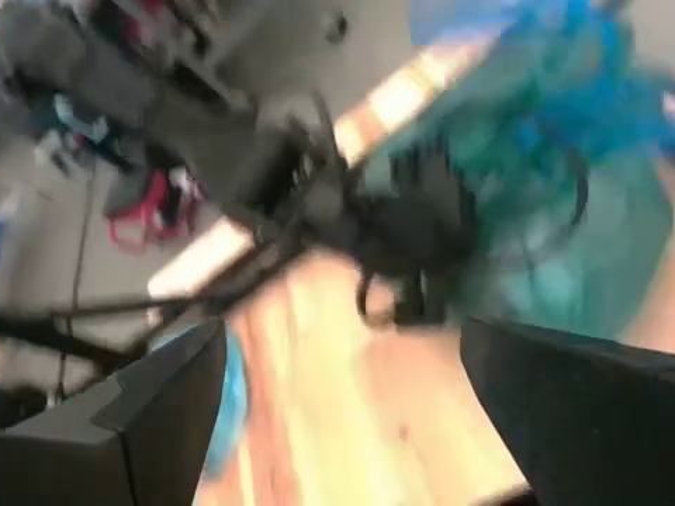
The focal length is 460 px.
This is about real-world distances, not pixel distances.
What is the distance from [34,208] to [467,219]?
194.51 inches

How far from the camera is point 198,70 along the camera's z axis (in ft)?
6.889

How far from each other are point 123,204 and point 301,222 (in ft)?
7.118

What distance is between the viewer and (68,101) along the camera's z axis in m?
0.331

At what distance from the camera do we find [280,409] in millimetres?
535

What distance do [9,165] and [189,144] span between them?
5002 mm

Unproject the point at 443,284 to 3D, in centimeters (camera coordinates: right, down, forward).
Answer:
(8.9, 2.7, 39.6)

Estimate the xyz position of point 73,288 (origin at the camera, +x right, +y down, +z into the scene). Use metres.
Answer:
(-1.784, 0.243, 2.927)

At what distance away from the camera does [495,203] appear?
1.167 feet

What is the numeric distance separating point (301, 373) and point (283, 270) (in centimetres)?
15.5

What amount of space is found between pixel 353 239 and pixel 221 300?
1.282 ft

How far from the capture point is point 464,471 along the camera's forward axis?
0.392 meters

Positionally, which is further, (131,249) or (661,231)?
(131,249)

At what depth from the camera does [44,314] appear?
0.579 metres

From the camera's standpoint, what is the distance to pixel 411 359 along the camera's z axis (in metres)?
0.465

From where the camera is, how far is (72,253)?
316.9cm

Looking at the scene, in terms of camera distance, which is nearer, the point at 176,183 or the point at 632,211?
the point at 632,211

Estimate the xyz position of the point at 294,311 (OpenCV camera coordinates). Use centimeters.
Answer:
(-5.7, 7.6, 59.1)

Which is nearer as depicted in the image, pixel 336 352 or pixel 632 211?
pixel 632 211

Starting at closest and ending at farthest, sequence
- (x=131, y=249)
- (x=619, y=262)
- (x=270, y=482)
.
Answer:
(x=619, y=262), (x=270, y=482), (x=131, y=249)

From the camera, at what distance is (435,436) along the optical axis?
41.8 centimetres

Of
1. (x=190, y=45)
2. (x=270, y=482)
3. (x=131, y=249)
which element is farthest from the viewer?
(x=131, y=249)

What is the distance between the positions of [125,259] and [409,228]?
2687 mm
